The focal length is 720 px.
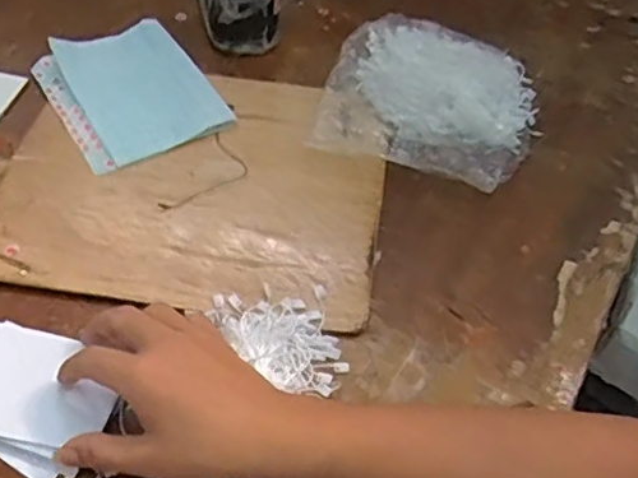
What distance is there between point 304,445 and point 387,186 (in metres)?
0.24

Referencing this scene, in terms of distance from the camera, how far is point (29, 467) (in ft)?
1.34

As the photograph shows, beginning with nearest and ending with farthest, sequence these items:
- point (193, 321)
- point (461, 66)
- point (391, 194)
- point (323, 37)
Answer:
point (193, 321)
point (391, 194)
point (461, 66)
point (323, 37)

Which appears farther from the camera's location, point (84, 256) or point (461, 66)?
point (461, 66)

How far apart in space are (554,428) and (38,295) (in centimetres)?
33.5

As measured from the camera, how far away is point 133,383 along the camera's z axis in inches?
15.03

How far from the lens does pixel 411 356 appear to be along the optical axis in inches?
18.66

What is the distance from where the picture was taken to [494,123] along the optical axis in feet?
1.99

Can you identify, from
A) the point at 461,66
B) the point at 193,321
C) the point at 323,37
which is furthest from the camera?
the point at 323,37

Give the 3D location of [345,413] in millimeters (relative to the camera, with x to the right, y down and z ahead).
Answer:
(14, 94, 387)

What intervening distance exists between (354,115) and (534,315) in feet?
0.70

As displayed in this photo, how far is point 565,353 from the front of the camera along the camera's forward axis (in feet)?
1.57

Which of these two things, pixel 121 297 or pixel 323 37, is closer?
pixel 121 297

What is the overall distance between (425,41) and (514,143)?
125 millimetres

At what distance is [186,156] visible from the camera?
576mm

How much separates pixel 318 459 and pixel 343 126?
295mm

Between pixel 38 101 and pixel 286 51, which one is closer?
pixel 38 101

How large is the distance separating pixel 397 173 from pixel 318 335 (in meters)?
0.16

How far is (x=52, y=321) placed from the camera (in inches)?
18.57

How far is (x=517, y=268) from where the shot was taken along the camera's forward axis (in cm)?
52.9

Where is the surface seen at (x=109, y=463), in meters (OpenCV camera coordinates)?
(-0.113, 0.121, 0.387)

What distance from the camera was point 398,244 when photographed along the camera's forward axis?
1.737 ft

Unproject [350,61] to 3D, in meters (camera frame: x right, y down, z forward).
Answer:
(0.027, -0.152, 0.627)
